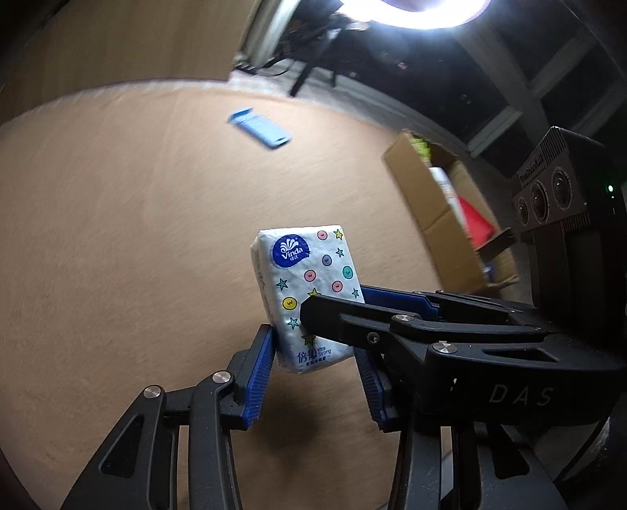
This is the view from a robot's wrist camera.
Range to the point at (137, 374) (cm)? 11.3 cm.
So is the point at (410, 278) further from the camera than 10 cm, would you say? Yes.
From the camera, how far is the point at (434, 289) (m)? 0.264 m.
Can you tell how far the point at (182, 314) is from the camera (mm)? 144 mm.
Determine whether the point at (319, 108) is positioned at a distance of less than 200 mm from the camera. No.
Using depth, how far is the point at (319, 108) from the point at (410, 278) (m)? 0.318 m.
